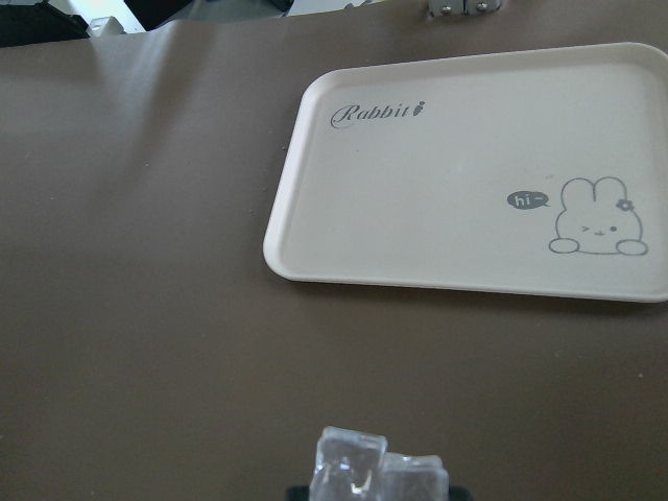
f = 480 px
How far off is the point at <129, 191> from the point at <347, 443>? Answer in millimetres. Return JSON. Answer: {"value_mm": 418}
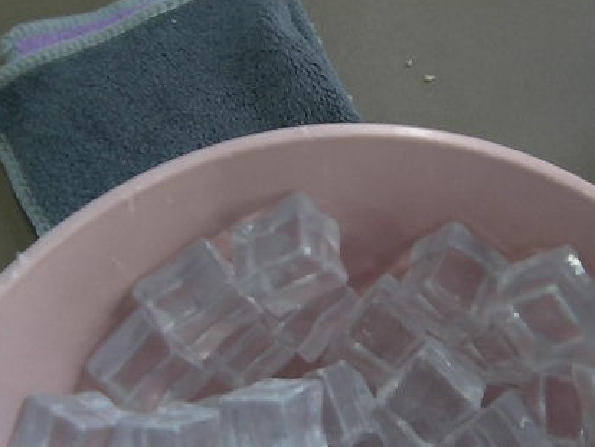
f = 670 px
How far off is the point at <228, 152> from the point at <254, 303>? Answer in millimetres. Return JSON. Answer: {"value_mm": 40}
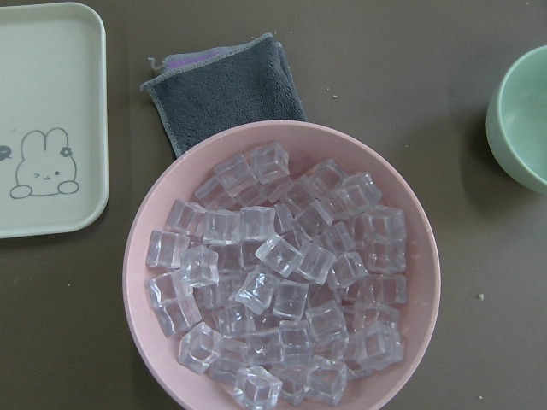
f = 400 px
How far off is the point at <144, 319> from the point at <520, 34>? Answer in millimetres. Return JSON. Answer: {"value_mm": 432}
